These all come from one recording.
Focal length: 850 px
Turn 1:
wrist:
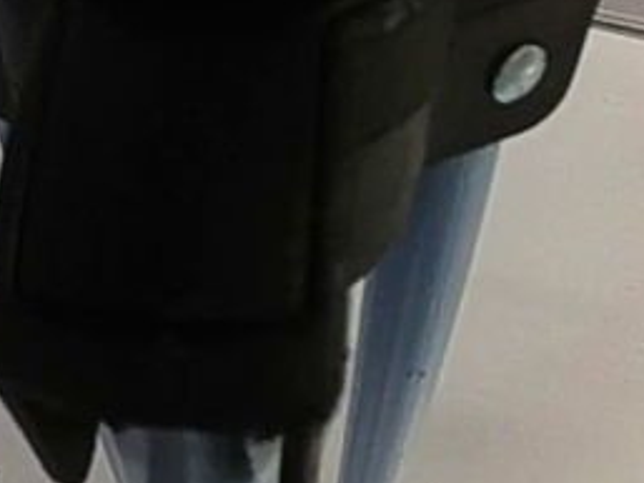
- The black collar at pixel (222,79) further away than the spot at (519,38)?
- no
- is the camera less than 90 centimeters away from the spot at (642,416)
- yes
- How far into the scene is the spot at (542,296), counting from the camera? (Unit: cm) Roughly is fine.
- 44 centimeters
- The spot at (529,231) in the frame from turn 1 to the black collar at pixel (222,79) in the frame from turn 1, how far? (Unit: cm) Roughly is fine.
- 43 centimeters
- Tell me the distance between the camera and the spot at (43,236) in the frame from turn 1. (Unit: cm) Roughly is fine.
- 5 centimeters
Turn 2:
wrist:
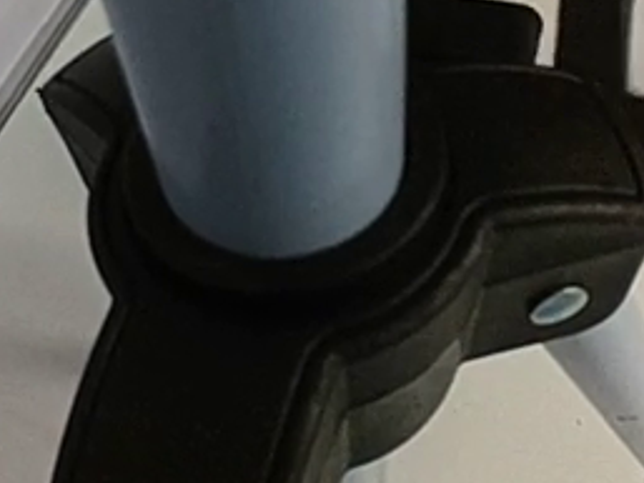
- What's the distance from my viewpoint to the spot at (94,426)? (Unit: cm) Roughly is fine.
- 7 centimeters
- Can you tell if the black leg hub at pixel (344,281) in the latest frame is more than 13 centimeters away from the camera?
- no
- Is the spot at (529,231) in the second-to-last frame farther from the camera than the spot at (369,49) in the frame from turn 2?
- yes
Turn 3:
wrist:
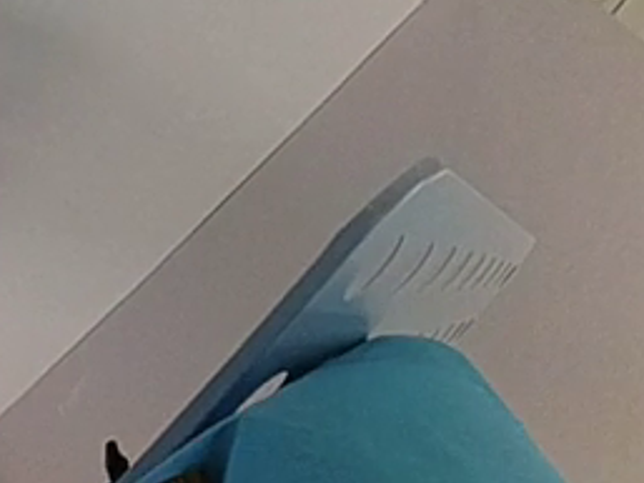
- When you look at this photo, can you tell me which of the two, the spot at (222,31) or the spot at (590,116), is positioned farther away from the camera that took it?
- the spot at (590,116)
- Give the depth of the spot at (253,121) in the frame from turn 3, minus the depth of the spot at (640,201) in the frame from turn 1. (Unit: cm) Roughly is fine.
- 40 centimeters
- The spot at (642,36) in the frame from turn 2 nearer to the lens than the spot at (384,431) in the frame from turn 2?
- no
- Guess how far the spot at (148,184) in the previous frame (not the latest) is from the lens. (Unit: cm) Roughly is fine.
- 7 centimeters
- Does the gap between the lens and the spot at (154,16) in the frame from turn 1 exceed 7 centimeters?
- no
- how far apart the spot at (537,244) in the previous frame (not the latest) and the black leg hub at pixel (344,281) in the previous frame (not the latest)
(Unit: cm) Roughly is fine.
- 2 centimeters
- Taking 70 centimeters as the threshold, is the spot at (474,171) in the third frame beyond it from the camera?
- yes
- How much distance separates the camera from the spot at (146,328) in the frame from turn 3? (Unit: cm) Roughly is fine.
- 100 centimeters
